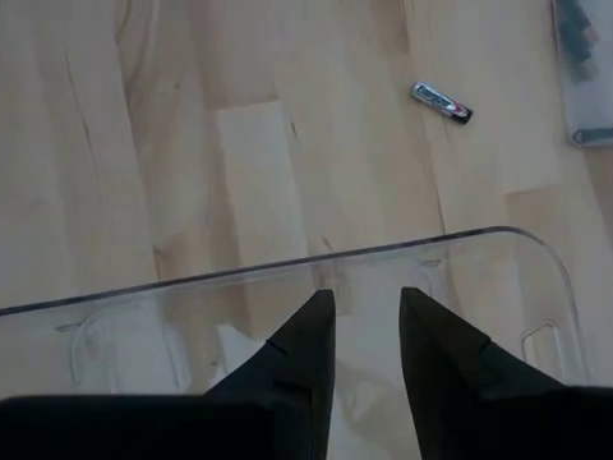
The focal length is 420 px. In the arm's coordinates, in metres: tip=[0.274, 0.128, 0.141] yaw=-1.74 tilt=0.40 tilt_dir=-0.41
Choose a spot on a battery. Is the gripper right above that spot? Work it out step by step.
Battery: pixel (427, 95)
Spot straight below the gripper: (313, 269)
Gap right in the picture ≈ 0.074 m
Gap up in the picture ≈ 0.113 m
Picture right, in the arm's axes = (cos(yaw), sin(yaw)) = (cos(-1.74), sin(-1.74)) = (-0.168, -0.986)
Picture up, in the arm's axes = (-sin(yaw), cos(yaw)) = (0.986, -0.168)
Move = gap right × picture right + gap up × picture up = 0.074 × (-0.168, -0.986) + 0.113 × (0.986, -0.168) = (0.099, -0.092) m
Target = tip + move = (0.274, 0.128) + (0.099, -0.092) = (0.373, 0.036) m
Length of the move = √(0.099² + (-0.092)²) = 0.135 m
Lined up (within 0.02 m)? 0.135 ≥ 0.02, so no
